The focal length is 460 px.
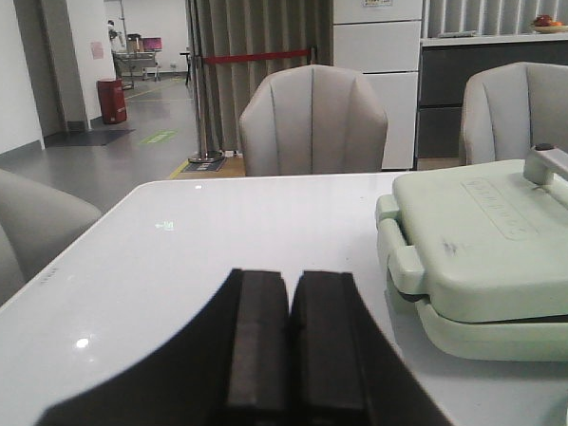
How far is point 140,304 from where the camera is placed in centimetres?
51.6

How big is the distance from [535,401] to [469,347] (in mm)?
61

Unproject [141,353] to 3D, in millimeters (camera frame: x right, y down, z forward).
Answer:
(-130, 128, 435)

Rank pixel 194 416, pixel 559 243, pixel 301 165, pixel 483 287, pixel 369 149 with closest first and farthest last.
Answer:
pixel 194 416
pixel 483 287
pixel 559 243
pixel 369 149
pixel 301 165

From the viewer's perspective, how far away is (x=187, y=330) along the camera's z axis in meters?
0.087

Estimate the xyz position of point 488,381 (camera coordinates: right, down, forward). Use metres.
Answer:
(0.161, 0.133, 0.371)

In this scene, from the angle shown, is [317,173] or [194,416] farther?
[317,173]

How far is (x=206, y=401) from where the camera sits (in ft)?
0.223

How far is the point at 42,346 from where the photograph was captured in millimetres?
456

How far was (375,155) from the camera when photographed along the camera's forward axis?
4.891 feet

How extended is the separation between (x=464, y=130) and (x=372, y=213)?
0.659 metres

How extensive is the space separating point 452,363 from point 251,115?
1238mm

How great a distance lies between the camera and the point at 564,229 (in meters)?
0.383

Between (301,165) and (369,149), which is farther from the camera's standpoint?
(301,165)

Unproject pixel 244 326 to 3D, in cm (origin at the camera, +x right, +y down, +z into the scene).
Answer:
(-0.8, 2.2, 9.2)

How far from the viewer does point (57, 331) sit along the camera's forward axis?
1.571 ft

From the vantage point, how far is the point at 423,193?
0.499 metres

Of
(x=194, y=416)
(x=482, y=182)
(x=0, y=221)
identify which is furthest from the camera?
(x=0, y=221)

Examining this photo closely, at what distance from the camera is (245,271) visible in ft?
0.369

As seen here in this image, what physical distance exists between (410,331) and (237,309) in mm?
371

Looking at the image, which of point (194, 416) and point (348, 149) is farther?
point (348, 149)

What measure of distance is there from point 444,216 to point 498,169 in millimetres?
131
